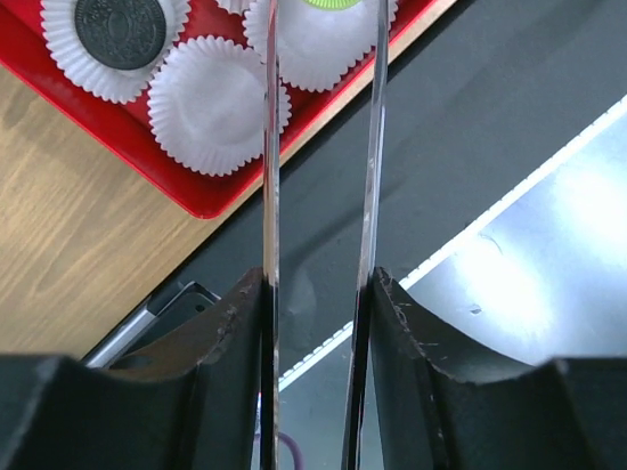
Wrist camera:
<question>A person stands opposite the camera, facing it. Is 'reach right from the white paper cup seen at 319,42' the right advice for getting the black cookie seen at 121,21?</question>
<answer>yes</answer>
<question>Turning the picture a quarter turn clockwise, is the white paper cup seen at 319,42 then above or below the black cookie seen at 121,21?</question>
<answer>below</answer>
